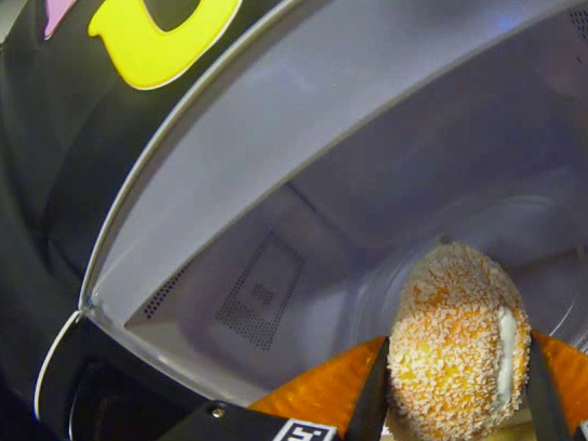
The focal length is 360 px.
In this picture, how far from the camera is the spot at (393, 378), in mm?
115
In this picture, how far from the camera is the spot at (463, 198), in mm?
303
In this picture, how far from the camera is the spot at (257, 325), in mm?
255
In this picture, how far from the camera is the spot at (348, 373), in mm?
116
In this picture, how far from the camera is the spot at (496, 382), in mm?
95
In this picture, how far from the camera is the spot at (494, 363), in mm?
98
